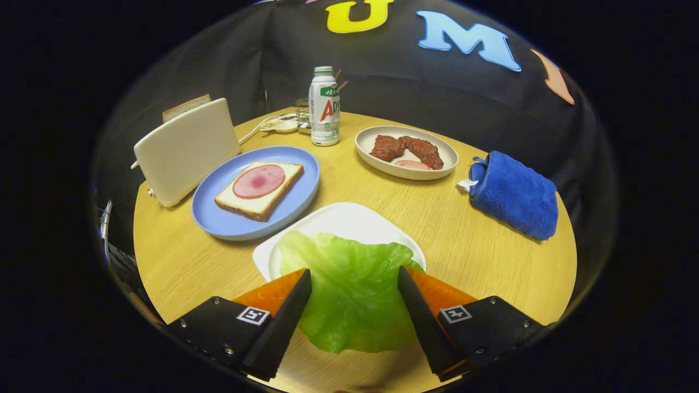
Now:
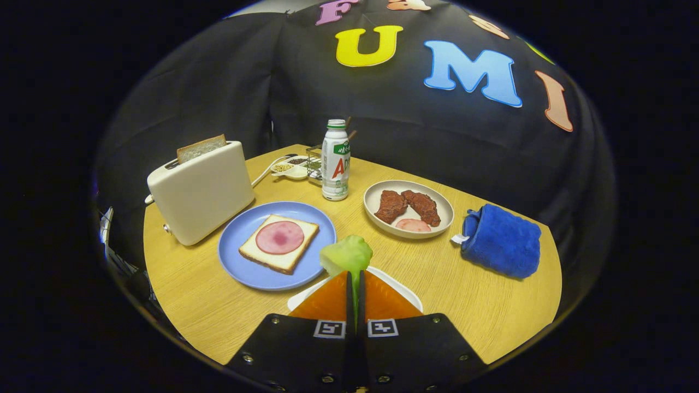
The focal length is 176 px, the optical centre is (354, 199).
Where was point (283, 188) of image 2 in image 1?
[272, 141]
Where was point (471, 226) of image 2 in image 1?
[479, 172]
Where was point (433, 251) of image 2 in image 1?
[437, 195]
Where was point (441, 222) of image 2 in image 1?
[444, 165]
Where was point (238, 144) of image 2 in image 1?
[222, 100]
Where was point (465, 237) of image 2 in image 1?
[473, 181]
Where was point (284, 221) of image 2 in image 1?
[265, 165]
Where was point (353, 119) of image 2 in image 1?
[345, 75]
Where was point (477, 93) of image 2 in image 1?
[474, 54]
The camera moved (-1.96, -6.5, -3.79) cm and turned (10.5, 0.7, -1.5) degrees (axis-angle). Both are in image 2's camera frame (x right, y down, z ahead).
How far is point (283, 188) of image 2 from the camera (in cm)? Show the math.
Match in image 1: (272, 141)
Lens distortion: too large to triangulate
Depth by eye ≈ 45.8 cm
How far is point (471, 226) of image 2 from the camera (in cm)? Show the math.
Match in image 1: (479, 172)
Lens distortion: too large to triangulate
Depth by eye ≈ 30.2 cm
